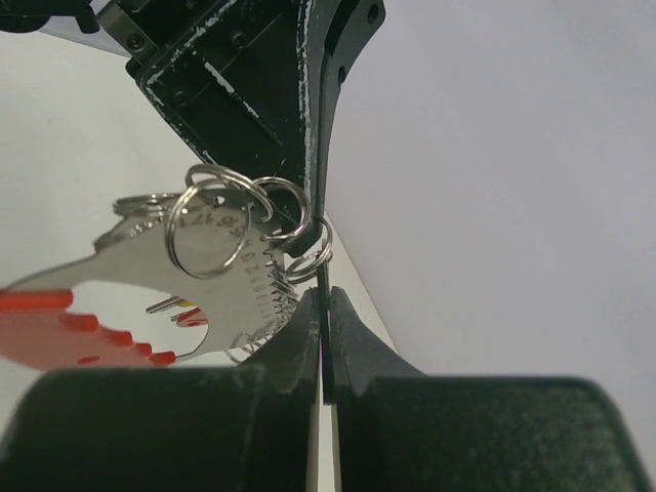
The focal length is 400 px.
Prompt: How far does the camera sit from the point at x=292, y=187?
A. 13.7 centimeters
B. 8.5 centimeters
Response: A.

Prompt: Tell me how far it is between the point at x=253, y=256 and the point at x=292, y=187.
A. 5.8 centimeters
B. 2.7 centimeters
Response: B.

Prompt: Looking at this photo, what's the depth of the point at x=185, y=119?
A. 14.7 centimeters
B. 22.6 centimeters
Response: A.

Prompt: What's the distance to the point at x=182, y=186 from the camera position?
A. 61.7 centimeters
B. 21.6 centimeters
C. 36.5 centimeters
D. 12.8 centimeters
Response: A.

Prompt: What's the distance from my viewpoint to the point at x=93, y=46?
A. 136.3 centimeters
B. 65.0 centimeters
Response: B.

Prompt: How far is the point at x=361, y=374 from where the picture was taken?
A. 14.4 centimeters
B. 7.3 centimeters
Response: B.

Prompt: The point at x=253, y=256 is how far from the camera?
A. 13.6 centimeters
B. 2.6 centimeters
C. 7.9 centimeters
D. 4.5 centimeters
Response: A.

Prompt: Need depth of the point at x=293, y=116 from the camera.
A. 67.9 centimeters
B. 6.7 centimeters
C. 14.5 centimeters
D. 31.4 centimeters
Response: C.

